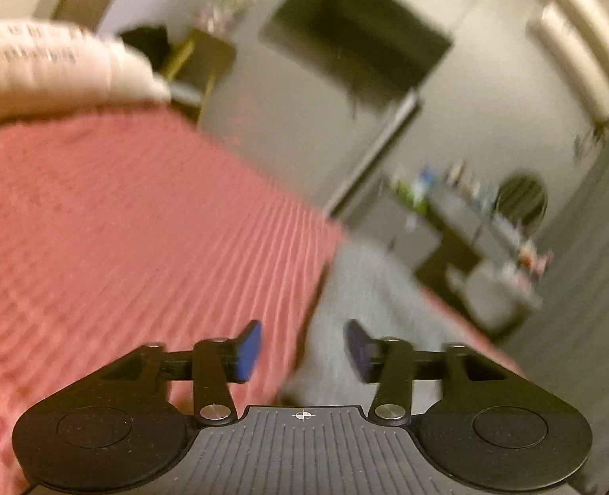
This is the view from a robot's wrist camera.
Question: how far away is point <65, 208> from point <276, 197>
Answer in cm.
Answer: approx. 32.0 centimetres

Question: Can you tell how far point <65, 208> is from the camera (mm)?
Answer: approx. 184 millimetres

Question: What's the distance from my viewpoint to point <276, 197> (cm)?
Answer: approx. 46.0 centimetres

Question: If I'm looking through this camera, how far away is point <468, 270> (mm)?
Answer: approx. 1449 millimetres

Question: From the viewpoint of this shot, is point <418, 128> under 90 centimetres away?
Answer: no

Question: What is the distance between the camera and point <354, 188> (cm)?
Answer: approx. 154.7 centimetres

